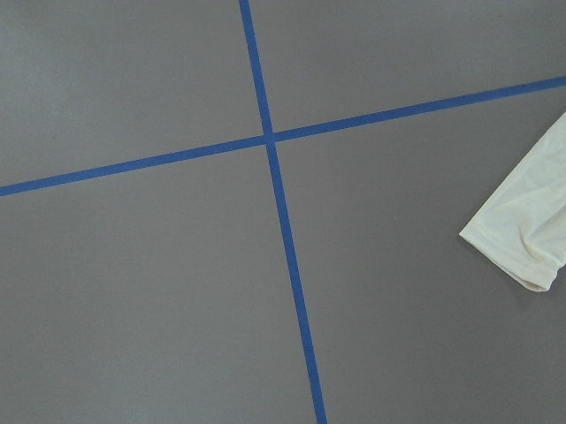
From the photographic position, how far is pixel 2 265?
0.437 m

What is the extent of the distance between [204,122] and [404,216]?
0.228 metres

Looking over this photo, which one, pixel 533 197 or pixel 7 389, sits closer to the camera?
pixel 533 197

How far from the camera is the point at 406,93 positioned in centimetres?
42.1

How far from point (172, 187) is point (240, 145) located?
0.084 m

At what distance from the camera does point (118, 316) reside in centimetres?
42.9

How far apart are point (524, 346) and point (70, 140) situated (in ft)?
1.679

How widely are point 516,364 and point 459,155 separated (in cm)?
21.5

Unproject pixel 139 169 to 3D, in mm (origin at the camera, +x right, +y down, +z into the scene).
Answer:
(-152, -48, 433)

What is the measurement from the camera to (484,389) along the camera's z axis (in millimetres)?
406

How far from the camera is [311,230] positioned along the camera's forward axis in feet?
1.381

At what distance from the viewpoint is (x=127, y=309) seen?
42.9 centimetres

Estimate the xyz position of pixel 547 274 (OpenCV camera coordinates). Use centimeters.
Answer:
(25.3, 5.7, 39.3)

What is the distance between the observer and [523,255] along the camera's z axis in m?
0.401

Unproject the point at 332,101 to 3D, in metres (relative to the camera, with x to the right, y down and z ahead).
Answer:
(0.050, -0.117, 0.425)

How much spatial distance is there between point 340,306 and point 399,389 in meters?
0.101

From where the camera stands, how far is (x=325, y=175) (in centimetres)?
42.2

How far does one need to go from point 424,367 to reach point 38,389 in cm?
40.0

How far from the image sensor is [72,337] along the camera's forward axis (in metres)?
0.430
